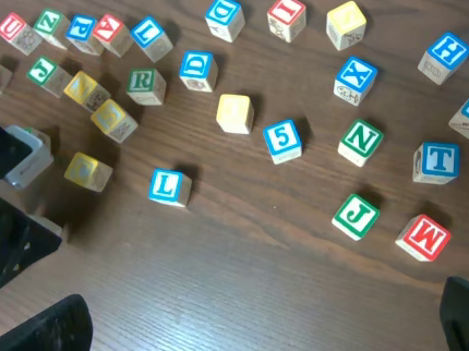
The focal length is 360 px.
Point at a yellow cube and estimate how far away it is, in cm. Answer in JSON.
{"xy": [235, 109], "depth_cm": 35.3}
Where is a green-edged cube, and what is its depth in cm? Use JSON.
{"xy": [357, 216], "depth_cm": 31.4}
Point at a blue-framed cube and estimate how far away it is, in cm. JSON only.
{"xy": [357, 75], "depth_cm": 34.1}
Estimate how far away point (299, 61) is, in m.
0.39
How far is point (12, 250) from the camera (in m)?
0.29
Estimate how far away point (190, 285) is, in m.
0.35
